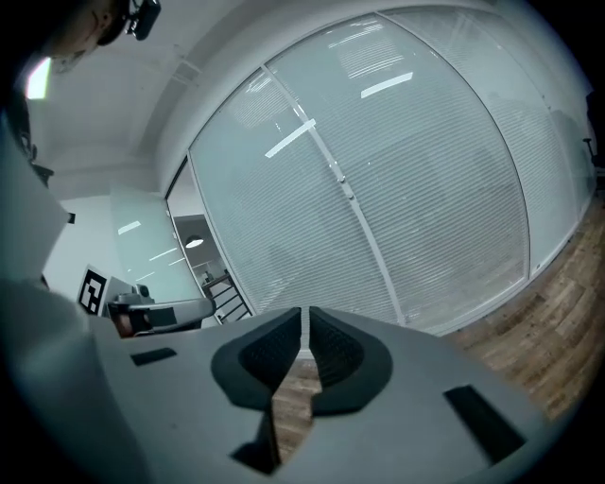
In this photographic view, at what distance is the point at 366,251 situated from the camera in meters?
0.756

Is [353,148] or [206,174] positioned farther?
[206,174]

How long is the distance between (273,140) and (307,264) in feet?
2.746

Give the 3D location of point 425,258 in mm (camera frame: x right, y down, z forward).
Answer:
(661, 98, 629)

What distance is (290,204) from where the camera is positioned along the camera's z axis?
859mm

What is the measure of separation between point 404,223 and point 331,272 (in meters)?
0.496

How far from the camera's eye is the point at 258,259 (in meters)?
1.028

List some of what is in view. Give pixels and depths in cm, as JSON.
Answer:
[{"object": "blinds", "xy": [425, 189], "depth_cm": 57.1}]

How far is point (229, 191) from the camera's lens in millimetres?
1006

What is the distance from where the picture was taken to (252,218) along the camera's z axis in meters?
0.973

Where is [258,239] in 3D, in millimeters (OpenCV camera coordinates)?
(-319, -6, 990)

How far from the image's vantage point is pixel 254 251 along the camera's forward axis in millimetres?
1024

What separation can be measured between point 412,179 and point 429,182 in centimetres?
9.5

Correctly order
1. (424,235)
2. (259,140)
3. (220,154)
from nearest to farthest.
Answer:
(424,235), (259,140), (220,154)

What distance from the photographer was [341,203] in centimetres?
75.5

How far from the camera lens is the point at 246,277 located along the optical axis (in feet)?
3.652

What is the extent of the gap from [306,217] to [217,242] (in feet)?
2.753

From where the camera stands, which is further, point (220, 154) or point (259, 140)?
point (220, 154)
